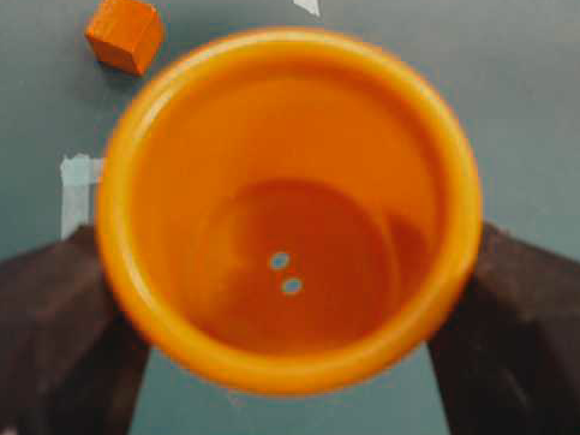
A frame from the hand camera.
> how far away is point (x=327, y=230) from the camera in this shot
Answer in cm. Answer in a sentence.
The camera is separated from point (x=327, y=230) by 16.0 cm.
> Locate the cup and estimate the distance from the camera (cm).
(x=286, y=207), 16.0 cm
> In this picture, how far from the camera is point (x=444, y=95)? Answer in cm. Answer in a sentence.
Point (x=444, y=95) lies at roughly 35.7 cm from the camera.
> Locate a cube and estimate the distance from the camera (cm).
(x=125, y=30), 34.0 cm
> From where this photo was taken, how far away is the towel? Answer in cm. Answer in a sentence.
I can't see the towel here.
